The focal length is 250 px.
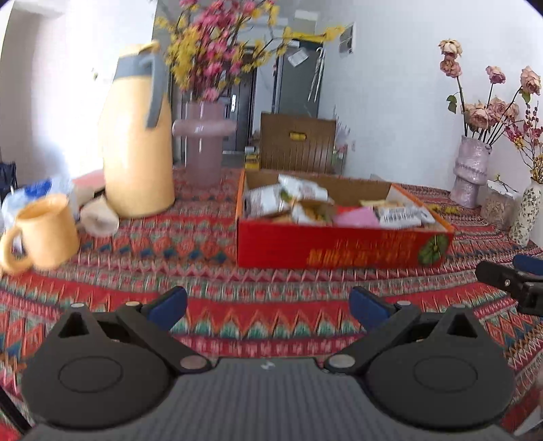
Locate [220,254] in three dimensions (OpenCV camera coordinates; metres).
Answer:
(-0.065, 0.038, 0.336)

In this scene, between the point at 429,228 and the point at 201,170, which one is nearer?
the point at 429,228

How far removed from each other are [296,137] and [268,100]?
335.8cm

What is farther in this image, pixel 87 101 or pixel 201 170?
pixel 87 101

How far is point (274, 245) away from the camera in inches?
11.58

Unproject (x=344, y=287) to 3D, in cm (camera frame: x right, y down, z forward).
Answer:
(9.3, 7.5, 29.4)

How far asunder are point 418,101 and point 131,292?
4.851 ft

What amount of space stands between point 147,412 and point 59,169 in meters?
3.53

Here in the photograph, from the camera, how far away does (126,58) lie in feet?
1.01

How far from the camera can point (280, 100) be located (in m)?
2.86

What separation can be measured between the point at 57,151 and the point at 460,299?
3.59m

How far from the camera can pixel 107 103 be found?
1.074 ft

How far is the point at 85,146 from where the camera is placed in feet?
7.29

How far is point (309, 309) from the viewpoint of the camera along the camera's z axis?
258mm

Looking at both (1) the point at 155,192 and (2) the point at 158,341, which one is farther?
(1) the point at 155,192

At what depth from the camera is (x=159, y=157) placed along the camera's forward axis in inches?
15.68

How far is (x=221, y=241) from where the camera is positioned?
36.5 centimetres

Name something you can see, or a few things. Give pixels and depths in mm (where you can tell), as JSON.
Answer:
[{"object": "red cardboard box", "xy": [343, 244], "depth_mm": 299}, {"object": "yellow mug", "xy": [44, 231]}, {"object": "tall yellow jug", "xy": [136, 136], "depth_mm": 351}]
